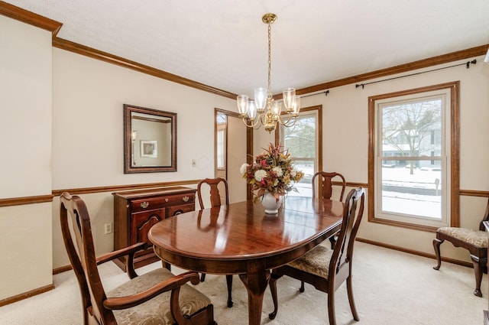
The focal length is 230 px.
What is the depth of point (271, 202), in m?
2.00
